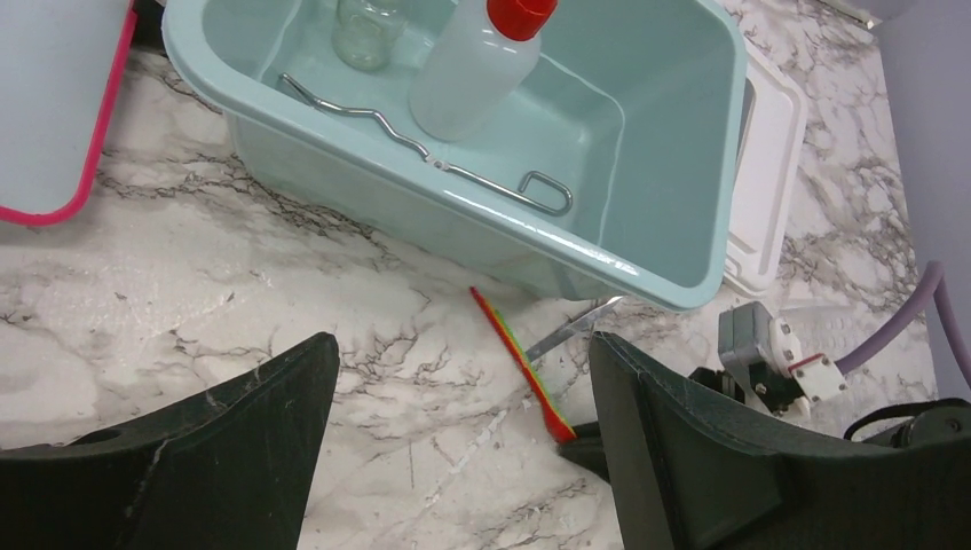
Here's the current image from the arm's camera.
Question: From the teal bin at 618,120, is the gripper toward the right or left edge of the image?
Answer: Left

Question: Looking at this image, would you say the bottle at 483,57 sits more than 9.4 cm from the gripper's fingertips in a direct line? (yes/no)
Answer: Yes

